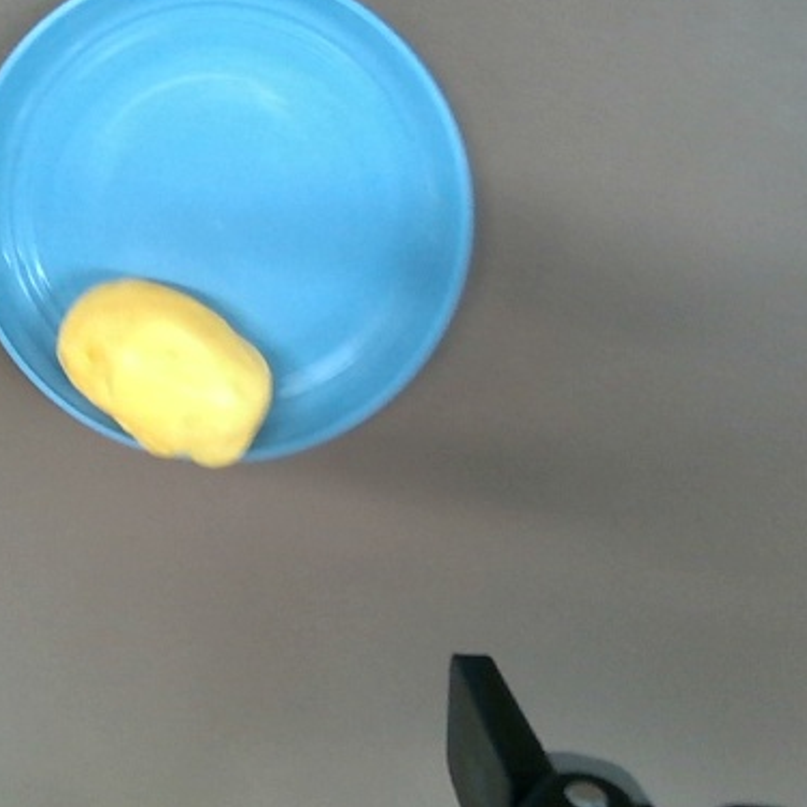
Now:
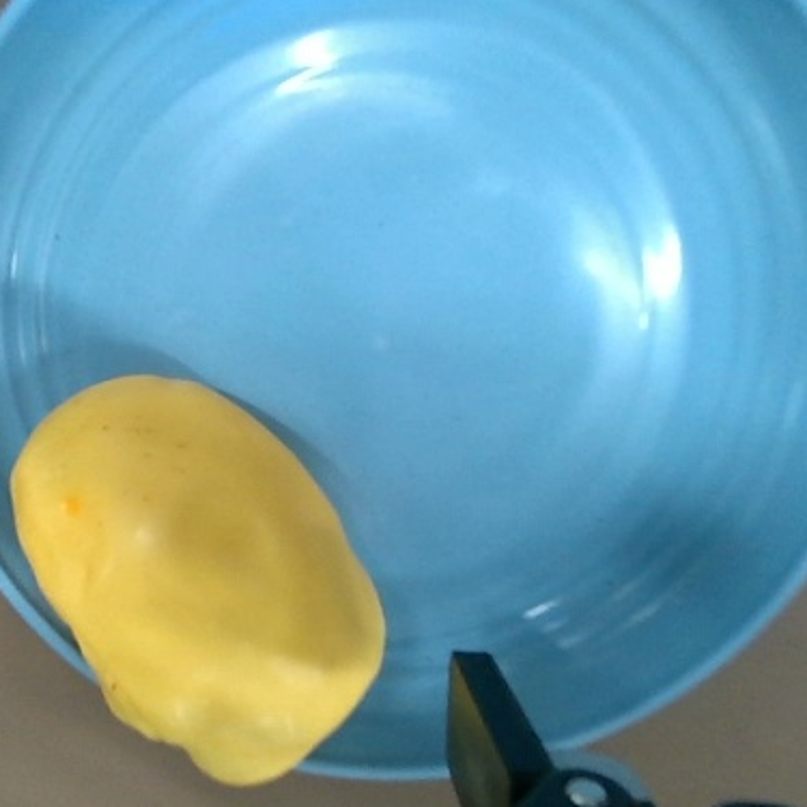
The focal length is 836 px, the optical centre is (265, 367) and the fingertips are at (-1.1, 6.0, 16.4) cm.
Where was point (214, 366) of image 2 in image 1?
[137, 266]
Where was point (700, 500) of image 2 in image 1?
[411, 249]
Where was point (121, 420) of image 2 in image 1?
[99, 307]
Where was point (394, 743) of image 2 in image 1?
[292, 431]
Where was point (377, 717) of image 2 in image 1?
[279, 422]
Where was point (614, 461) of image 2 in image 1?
[363, 245]
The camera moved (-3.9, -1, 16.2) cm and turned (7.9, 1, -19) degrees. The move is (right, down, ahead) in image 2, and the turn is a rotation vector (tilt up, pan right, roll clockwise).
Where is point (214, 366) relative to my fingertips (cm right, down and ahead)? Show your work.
Same point in image 1: (137, 266)
Lens distortion: small
Without the rotation = (137, 266) rotated by (-7.9, -1, 19) degrees = (144, 341)
Disparity in x = 144 − 214 = -70 px
Pixels from centre = 144 − 265 = -121 px
Depth = (focal length × move right − pixels from centre × move ahead) ÷ disparity = (836 × (-3.9) − (-121) × 16.2) ÷ (-70) = (-3260.4 − (-1960.2)) ÷ (-70) = -1300.2 ÷ (-70) = 18.6 cm
Right of the camera = (x − centre x) × depth ÷ focal length = (214 − 265) × 18.6 ÷ 836 = -1.1 cm
Down from the camera = (y − centre y) × depth ÷ focal length = (366 − 367) × 18.6 ÷ 836 = 0.0 cm
Offset = (right, down, depth) − fingertips = (-1.1, 0.0, 18.6) − (-1.1, 6.0, 16.4) = (0.0, -6.0, 2.2) cm
Between the fingers? no
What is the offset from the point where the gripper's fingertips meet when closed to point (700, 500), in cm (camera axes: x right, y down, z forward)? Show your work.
Same point in image 1: (411, 249)
Lens distortion: small
Without the rotation = (411, 249) rotated by (-7.9, -1, 19) degrees = (407, 414)
Disparity in x = 407 − 700 = -293 px
Pixels from centre = 407 − 265 = 142 px
Depth = (focal length × move right − pixels from centre × move ahead) ÷ disparity = (836 × (-3.9) − 142 × 16.2) ÷ (-293) = (-3260.4 − 2300.4) ÷ (-293) = -5560.8 ÷ (-293) = 19.0 cm
Right of the camera = (x − centre x) × depth ÷ focal length = (700 − 265) × 19.0 ÷ 836 = 9.9 cm
Down from the camera = (y − centre y) × depth ÷ focal length = (500 − 367) × 19.0 ÷ 836 = 3.0 cm
Offset = (right, down, depth) − fingertips = (9.9, 3.0, 19.0) − (-1.1, 6.0, 16.4) = (11.0, -3.0, 2.6) cm
Between the fingers? no
